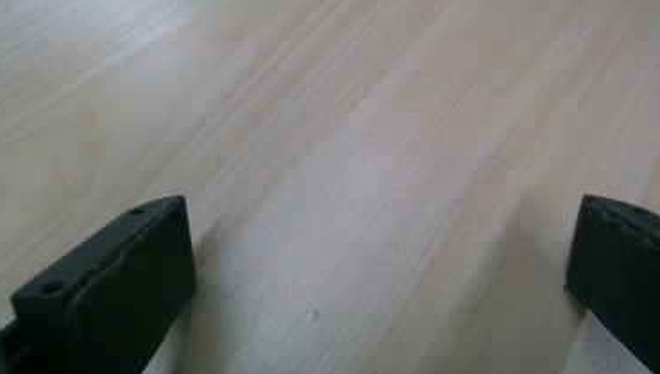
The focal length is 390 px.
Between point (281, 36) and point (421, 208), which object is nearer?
point (421, 208)

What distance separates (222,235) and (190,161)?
0.025 meters

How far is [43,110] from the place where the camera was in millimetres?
121

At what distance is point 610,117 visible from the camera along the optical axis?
0.119m

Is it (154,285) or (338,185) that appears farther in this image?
(338,185)

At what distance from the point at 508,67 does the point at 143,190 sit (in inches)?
4.78

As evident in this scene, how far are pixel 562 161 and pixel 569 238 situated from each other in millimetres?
24

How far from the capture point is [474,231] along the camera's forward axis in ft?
0.339

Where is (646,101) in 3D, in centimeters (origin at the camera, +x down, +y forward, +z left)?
(-2.8, 12.2, -10.3)

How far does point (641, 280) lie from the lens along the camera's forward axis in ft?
0.206

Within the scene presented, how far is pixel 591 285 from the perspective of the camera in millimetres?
75

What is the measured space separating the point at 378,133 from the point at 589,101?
70 mm

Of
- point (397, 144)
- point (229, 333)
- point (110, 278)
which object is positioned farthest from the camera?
point (397, 144)

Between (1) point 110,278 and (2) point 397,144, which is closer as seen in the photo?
(1) point 110,278

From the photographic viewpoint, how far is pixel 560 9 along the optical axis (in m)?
0.140

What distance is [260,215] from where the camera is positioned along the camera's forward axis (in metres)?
0.106

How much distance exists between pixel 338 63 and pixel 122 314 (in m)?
0.097

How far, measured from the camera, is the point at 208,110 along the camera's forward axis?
12.1cm

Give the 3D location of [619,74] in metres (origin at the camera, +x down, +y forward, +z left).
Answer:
(-0.038, 0.127, -0.098)

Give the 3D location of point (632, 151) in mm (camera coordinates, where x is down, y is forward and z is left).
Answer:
(-11, 114, -91)

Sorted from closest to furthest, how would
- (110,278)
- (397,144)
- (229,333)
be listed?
(110,278)
(229,333)
(397,144)

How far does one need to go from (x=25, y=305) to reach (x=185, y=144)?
0.068 meters

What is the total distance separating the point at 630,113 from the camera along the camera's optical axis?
4.71 inches
